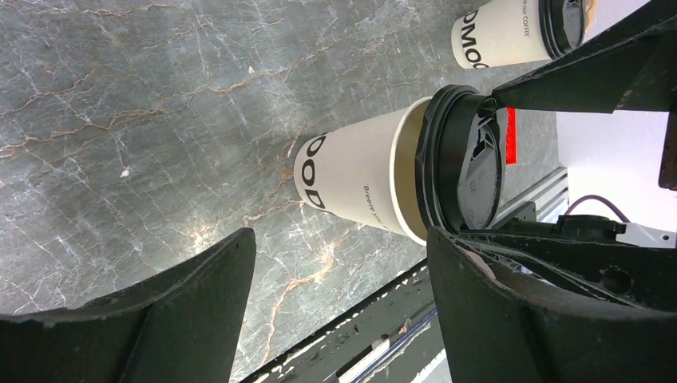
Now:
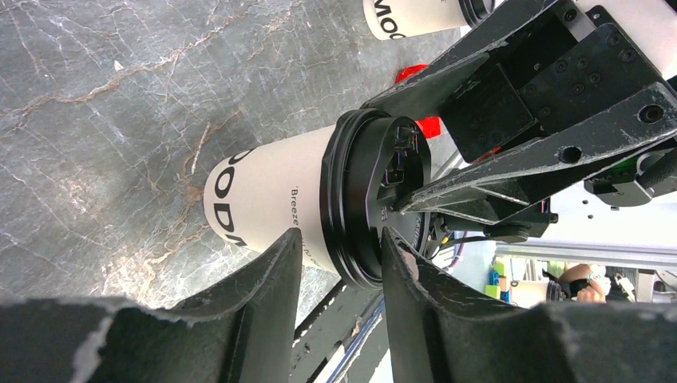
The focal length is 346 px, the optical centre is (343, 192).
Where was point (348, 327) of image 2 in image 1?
[396, 324]
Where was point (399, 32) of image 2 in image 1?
[482, 62]
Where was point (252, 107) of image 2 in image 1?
[341, 112]
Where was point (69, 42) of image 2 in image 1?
[225, 51]
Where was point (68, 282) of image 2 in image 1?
[194, 217]
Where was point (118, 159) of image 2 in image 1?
[239, 136]
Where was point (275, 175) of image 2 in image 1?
[351, 160]
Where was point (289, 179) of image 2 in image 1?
[361, 162]
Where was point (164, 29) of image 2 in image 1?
[286, 46]
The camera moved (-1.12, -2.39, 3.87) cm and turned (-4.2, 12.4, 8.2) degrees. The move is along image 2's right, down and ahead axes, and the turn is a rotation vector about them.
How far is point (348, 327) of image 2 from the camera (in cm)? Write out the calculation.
In image 1: (396, 324)
Lens distortion: small
Without the rotation = (396, 324) rotated by (4.2, -12.4, -8.2) degrees = (336, 291)
Disparity in y = 291 − 327 = -36 px
Pixels from centre = 291 − 192 = 99 px
Depth = (focal length × move down − pixels from centre × move ahead) / disparity = (346 × (-2.39) − 99 × 3.87) / (-36) = (-826.94 − 383.13) / (-36) = -1210.07 / (-36) = 33.6 cm
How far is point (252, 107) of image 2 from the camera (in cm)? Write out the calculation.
In image 1: (341, 112)
Lens distortion: small
Without the rotation = (341, 112) rotated by (4.2, -12.4, -8.2) degrees = (250, 89)
Disparity in y = 89 − 107 = -18 px
Pixels from centre = 89 − 192 = -103 px
Depth = (focal length × move down − pixels from centre × move ahead) / disparity = (346 × (-2.39) − (-103) × 3.87) / (-18) = (-826.94 − (-398.61)) / (-18) = -428.33 / (-18) = 23.8 cm
